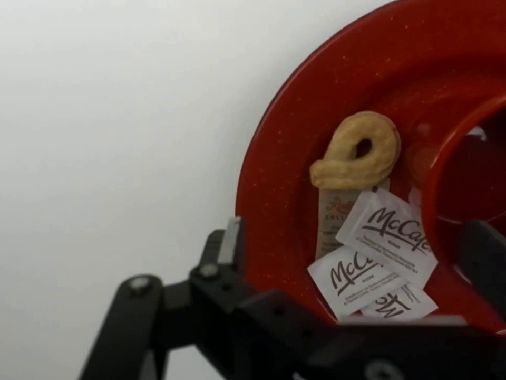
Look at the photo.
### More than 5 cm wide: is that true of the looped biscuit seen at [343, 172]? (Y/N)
N.

